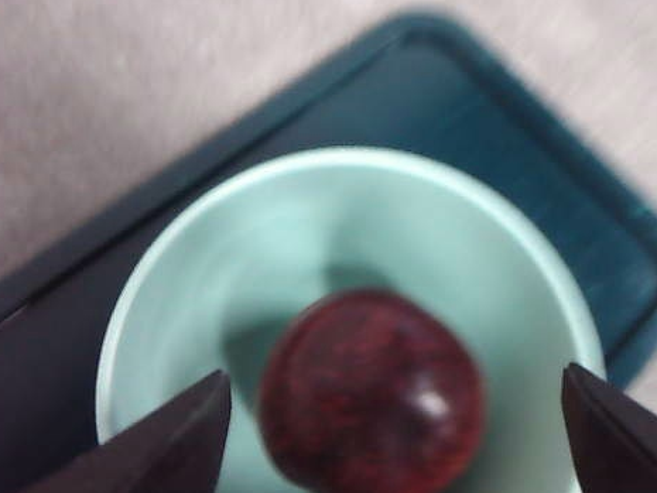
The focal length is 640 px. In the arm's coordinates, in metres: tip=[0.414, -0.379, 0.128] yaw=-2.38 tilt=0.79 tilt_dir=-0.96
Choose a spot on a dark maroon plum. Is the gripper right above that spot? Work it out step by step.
Dark maroon plum: at (372, 404)
Spot straight below the gripper: (384, 410)
Offset right in the image ~ -0.003 m
Offset up in the image ~ 0.001 m
Image right, in the arm's axes = (cos(yaw), sin(yaw)) = (cos(-2.38), sin(-2.38)) = (-0.724, -0.690)
Image up, in the arm's axes = (-sin(yaw), cos(yaw)) = (0.690, -0.724)
Move = offset right * image right + offset up * image up = -0.003 * (-0.724, -0.690) + 0.001 * (0.690, -0.724) = (0.003, 0.001) m
Target = tip + move = (0.414, -0.379) + (0.003, 0.001) = (0.417, -0.378) m
Distance to move = sqrt(0.003**2 + 0.001**2) = 0.003 m
Lined up (within 0.02 m)? 0.003 < 0.02, so yes
